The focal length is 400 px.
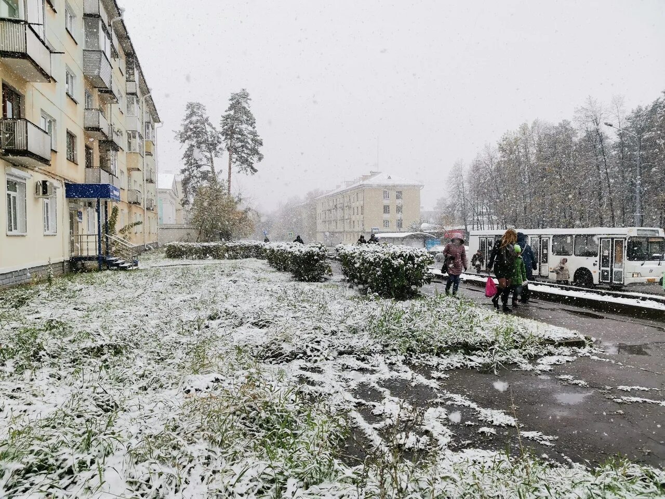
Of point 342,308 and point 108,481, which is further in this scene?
point 342,308

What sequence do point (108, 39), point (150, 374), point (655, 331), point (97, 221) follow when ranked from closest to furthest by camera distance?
point (150, 374) → point (655, 331) → point (97, 221) → point (108, 39)

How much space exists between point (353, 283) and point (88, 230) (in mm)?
15406

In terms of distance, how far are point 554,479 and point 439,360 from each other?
2901mm

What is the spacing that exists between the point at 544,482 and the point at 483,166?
63.5 m

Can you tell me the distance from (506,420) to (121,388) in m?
3.92

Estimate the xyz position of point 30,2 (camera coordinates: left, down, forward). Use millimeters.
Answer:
(9512, -7775, 12703)

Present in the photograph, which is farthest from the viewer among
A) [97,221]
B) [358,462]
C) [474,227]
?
[474,227]

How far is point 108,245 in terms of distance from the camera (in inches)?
782

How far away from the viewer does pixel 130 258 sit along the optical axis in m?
20.6

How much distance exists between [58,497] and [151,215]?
151 feet

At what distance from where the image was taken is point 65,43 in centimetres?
1700

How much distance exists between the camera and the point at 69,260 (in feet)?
56.5

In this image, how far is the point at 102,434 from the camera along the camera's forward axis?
10.4ft

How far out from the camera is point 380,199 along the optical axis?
72.2 metres

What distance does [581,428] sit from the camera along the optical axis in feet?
12.4

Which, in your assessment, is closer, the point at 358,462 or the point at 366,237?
the point at 358,462

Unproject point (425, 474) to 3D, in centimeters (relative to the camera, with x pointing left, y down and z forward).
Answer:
(-64, 156, 280)

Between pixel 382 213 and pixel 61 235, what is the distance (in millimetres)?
59815

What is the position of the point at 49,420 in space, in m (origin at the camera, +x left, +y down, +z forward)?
(2.40, 1.45, 3.41)

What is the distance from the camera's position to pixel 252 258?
1227 inches

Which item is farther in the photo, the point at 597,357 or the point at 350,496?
the point at 597,357

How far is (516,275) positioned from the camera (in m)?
9.26
